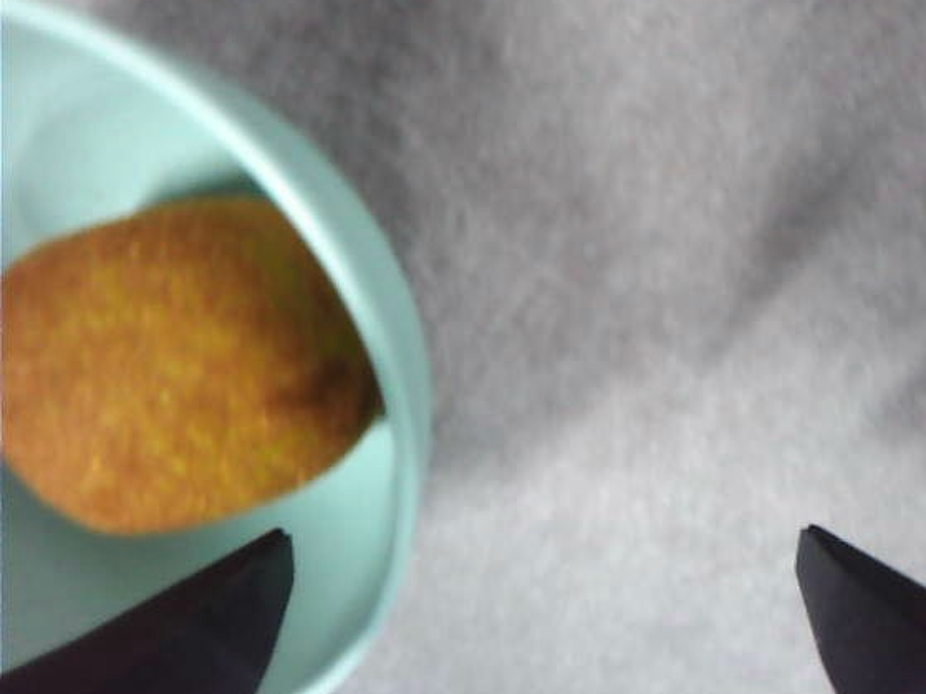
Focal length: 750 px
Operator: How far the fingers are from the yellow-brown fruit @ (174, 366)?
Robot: 2.6 inches
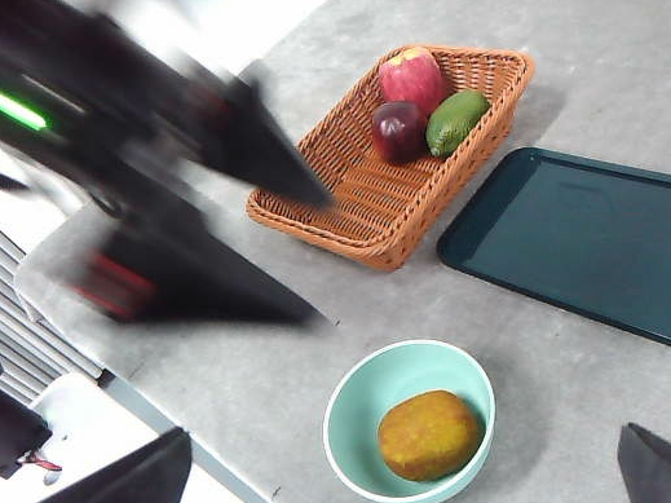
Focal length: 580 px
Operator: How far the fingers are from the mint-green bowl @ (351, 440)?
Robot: 11.9 inches
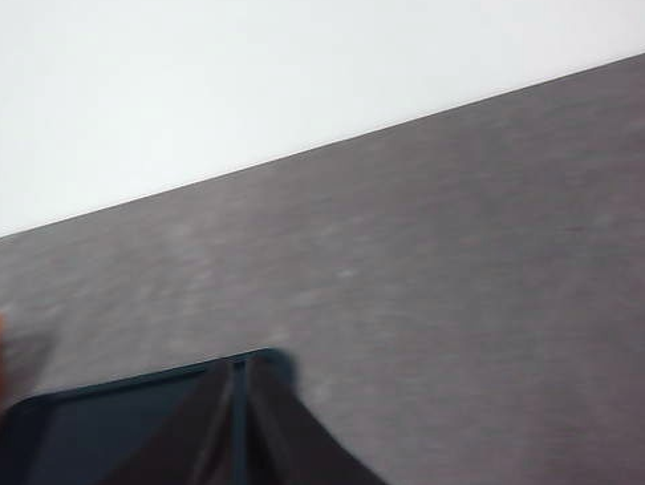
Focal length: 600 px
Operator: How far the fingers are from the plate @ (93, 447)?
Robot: 15.0 inches
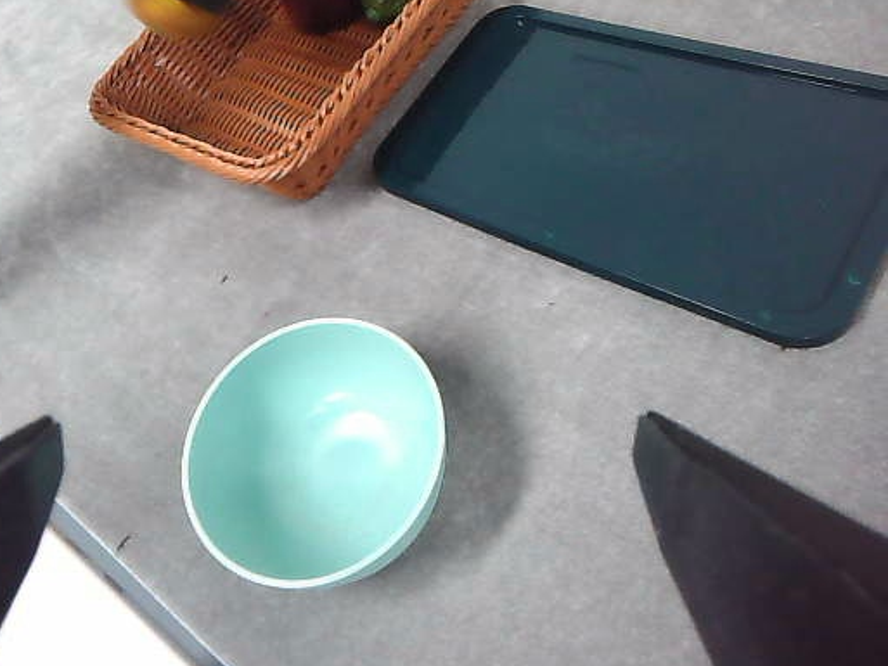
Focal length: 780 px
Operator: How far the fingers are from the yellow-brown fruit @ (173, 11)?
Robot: 15.5 inches
